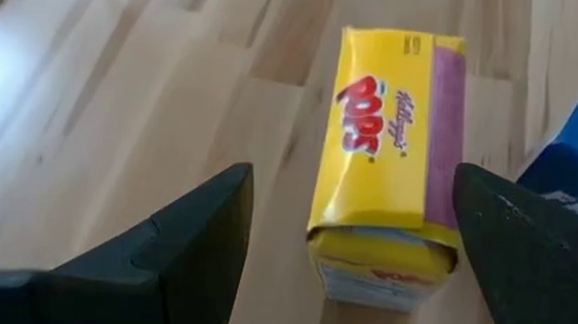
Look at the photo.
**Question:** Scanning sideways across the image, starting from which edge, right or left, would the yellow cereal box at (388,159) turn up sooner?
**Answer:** Right.

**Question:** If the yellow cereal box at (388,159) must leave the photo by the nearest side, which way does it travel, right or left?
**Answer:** Right.

